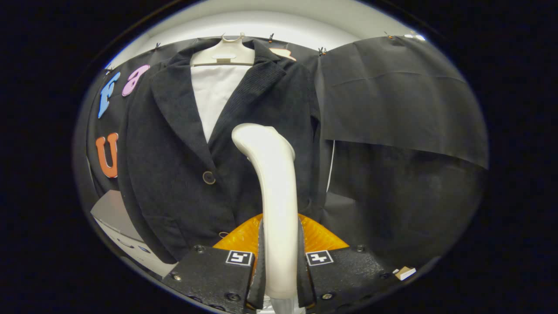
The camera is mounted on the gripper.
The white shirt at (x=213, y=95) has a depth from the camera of 178 millimetres.
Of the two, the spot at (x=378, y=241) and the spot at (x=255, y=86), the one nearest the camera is the spot at (x=255, y=86).
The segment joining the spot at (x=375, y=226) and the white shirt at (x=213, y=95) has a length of 851 millimetres.
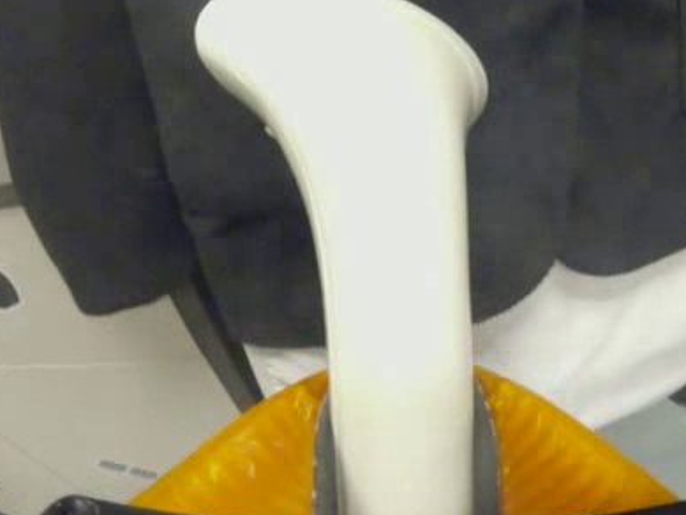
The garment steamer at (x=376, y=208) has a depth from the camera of 127 millimetres.
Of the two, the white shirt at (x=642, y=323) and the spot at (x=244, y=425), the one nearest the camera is the spot at (x=244, y=425).
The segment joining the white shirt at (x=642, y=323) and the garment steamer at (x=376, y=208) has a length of 265 millimetres.
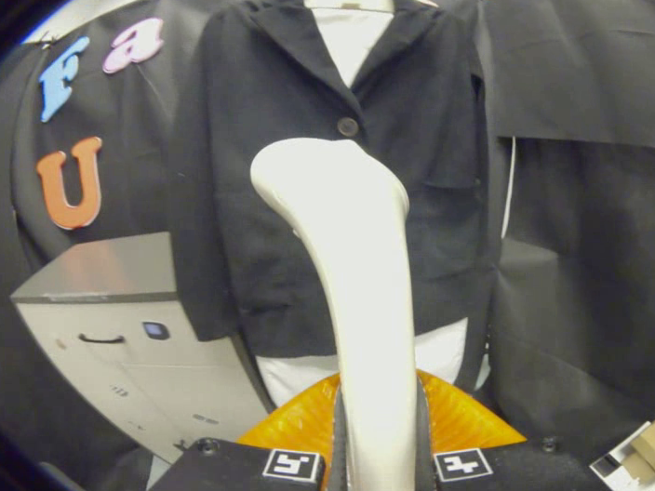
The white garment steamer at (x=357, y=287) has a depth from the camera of 122 millimetres.
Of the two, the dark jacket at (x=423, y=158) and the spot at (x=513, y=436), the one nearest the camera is the spot at (x=513, y=436).
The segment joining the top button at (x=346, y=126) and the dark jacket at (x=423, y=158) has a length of 109 millimetres.
